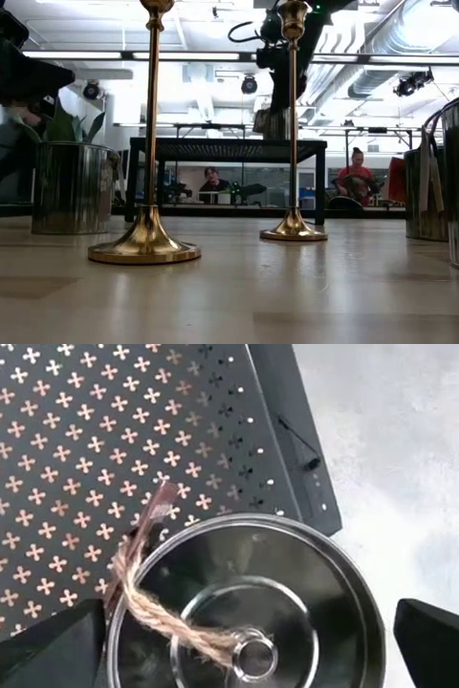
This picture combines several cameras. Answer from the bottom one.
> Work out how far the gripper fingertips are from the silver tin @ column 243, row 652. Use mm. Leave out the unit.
14
